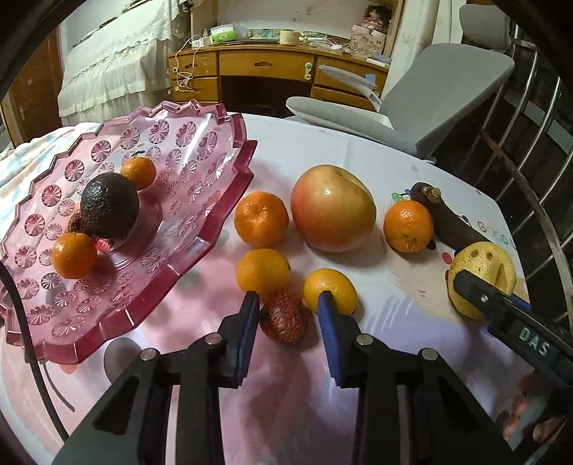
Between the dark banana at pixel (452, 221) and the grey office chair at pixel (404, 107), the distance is 51.8 cm.
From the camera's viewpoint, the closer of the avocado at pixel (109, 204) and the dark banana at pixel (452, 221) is the avocado.
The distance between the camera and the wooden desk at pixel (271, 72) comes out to 81.7 cm.
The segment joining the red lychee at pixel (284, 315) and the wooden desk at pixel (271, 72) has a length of 110.3 cm.
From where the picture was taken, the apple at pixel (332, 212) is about 13.2 cm away.
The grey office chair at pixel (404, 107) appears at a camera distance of 47.9 cm.
